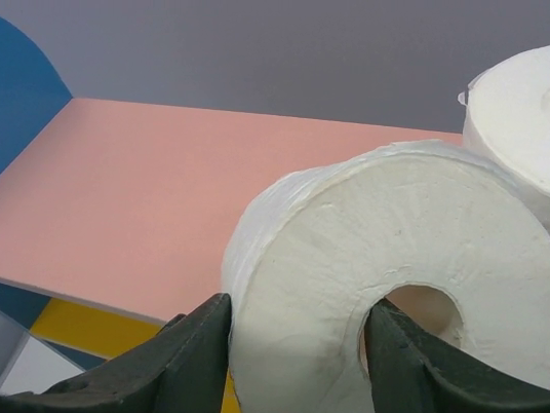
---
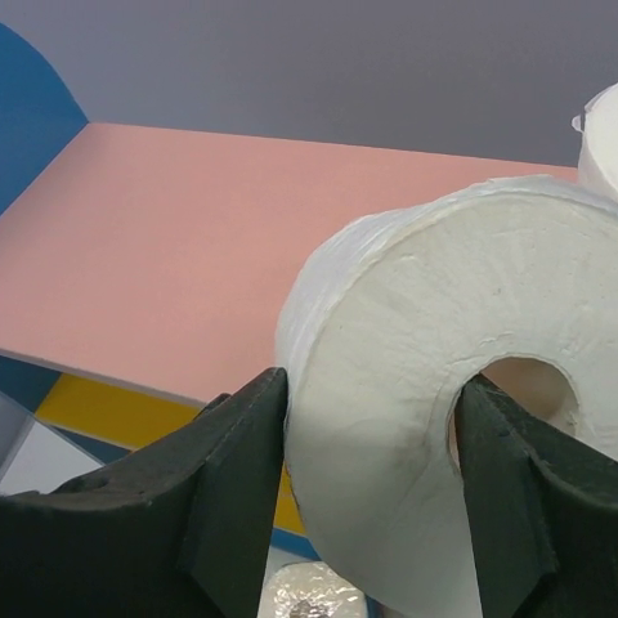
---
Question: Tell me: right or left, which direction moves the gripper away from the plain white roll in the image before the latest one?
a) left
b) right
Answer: a

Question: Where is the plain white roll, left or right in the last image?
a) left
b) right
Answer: b

